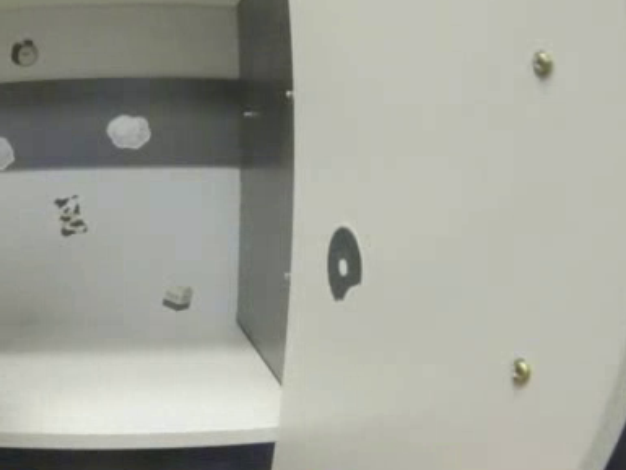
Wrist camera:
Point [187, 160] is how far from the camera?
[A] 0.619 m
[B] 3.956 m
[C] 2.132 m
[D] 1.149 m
[A]
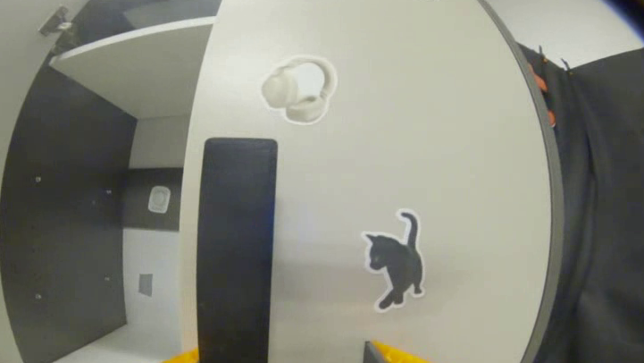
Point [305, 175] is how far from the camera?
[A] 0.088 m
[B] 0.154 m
[B]
